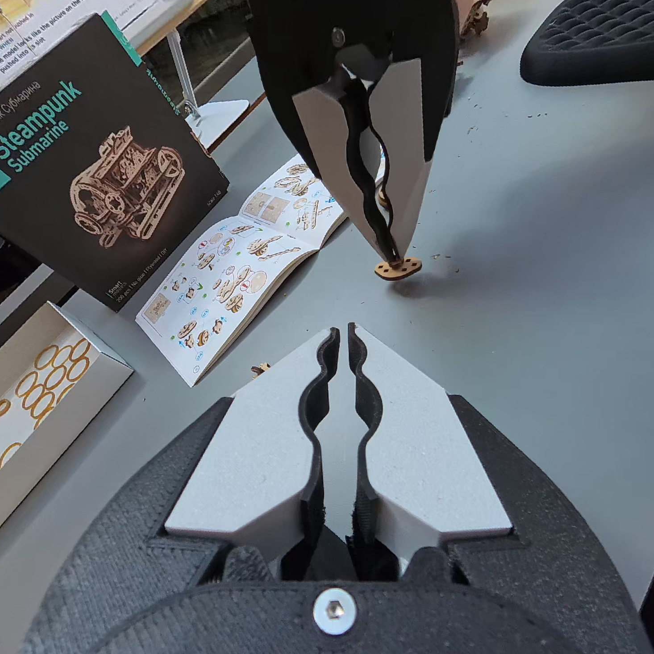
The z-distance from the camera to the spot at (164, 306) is 359 millimeters.
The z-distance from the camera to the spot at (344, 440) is 200 millimeters.
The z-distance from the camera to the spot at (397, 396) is 93 millimeters.
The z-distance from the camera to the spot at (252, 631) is 45 millimeters.
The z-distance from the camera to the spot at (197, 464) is 76 millimeters.
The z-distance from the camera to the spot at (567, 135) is 264 millimeters.
